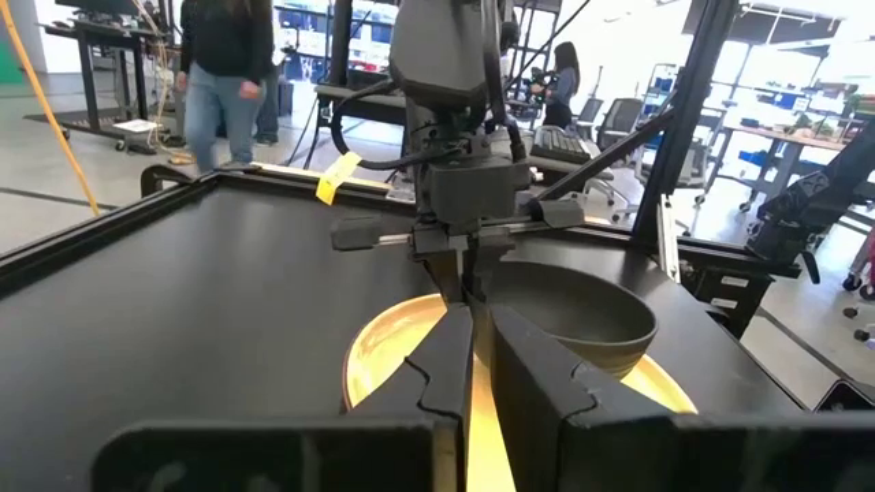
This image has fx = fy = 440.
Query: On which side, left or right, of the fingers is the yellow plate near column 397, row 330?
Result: left
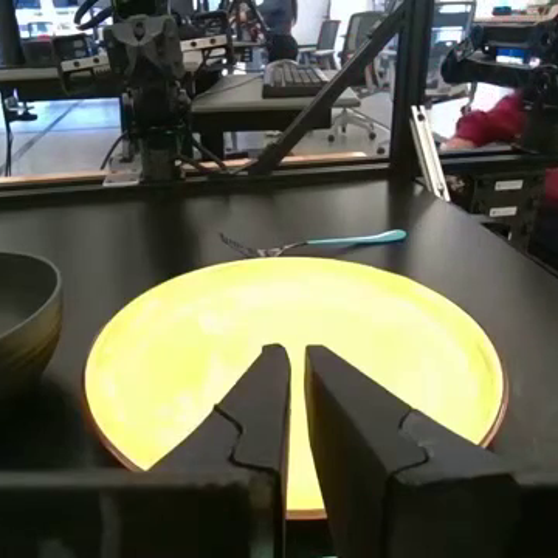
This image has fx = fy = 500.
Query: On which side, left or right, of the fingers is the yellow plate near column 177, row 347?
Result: left
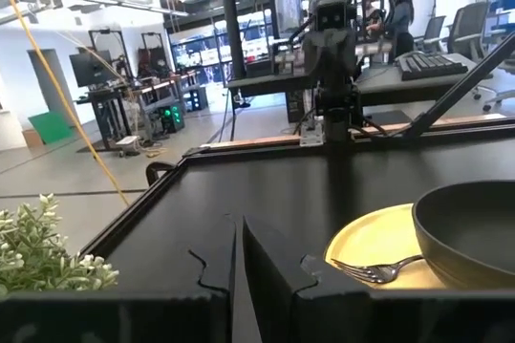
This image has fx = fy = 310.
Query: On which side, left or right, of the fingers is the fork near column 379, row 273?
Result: right
